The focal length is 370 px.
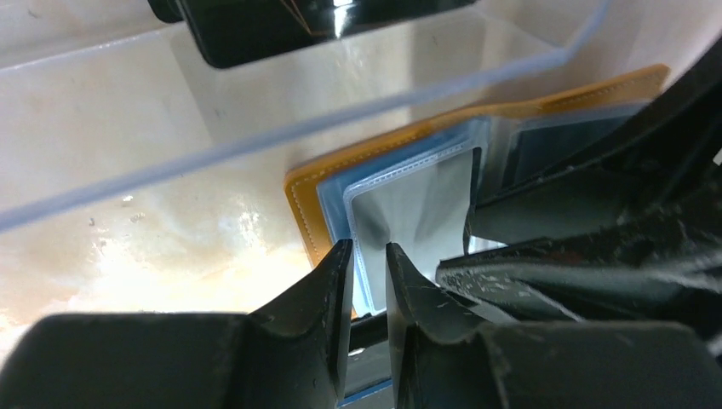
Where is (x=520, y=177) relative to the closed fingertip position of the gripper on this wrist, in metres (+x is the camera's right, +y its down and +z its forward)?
(0.065, -0.031, 0.006)

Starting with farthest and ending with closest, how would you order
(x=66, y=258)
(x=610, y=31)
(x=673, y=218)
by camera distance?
(x=610, y=31), (x=66, y=258), (x=673, y=218)

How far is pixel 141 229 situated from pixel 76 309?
0.04m

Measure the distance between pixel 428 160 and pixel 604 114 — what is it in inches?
2.92

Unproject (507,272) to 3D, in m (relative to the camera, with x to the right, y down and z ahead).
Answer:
(0.049, 0.023, 0.127)

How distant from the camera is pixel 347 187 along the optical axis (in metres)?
0.14

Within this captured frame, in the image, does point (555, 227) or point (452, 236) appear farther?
point (452, 236)

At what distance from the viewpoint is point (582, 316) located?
116 millimetres

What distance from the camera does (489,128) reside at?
0.14 metres

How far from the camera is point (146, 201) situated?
11.6 centimetres

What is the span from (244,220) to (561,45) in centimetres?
13.6

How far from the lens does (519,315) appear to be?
0.14 m

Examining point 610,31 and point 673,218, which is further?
point 610,31

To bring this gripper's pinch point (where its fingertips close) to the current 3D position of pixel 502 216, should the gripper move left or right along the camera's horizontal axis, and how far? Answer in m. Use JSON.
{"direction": "right", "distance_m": 0.058}

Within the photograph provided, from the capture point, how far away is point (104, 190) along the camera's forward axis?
10.8 centimetres

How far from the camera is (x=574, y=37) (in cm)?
13.8

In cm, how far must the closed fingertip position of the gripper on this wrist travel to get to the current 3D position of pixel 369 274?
2.3

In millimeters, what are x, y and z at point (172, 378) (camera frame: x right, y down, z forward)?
(-17, 15, 32)

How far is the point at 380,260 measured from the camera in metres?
0.16

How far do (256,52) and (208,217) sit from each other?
8.3cm

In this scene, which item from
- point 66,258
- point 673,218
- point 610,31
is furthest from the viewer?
point 610,31

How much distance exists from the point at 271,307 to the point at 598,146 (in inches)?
4.81

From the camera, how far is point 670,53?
0.17 metres

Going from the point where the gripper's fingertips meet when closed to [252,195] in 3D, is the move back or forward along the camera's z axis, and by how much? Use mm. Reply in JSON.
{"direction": "back", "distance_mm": 20}

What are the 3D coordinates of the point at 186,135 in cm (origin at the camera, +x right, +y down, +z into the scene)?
(-5.3, -2.0, 10.7)

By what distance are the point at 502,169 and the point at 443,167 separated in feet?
0.09
